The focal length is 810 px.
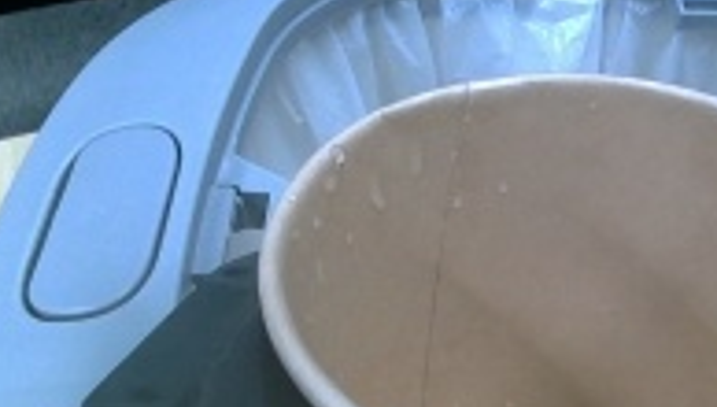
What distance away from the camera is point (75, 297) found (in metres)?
0.138

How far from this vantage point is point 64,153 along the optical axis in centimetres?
16.2

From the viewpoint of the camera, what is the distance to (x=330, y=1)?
7.78 inches

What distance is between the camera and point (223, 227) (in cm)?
15.1

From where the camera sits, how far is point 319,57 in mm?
199

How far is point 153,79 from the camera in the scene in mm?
172

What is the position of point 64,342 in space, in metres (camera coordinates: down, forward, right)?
(0.022, 0.134, -0.044)

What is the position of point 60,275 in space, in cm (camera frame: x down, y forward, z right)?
(1.2, 14.2, -4.7)

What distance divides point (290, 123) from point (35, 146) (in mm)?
52

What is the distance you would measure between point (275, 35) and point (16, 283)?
0.075 m

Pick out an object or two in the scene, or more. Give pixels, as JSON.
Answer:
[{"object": "empty cup", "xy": [607, 357]}]

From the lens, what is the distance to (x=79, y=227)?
14.8 centimetres

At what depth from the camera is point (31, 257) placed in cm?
14.6
